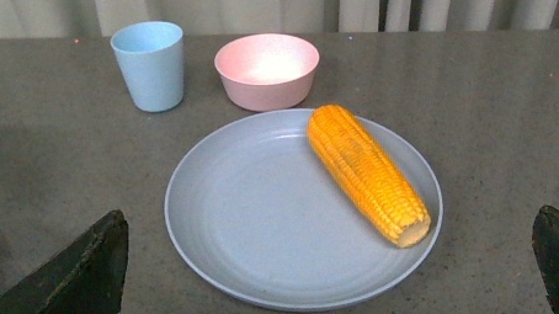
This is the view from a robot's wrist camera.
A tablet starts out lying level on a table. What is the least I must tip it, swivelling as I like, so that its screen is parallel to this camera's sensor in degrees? about 51 degrees
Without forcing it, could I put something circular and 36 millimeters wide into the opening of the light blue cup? yes
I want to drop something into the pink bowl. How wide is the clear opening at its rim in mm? about 107 millimeters
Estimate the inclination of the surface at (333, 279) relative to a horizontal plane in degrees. about 1 degree
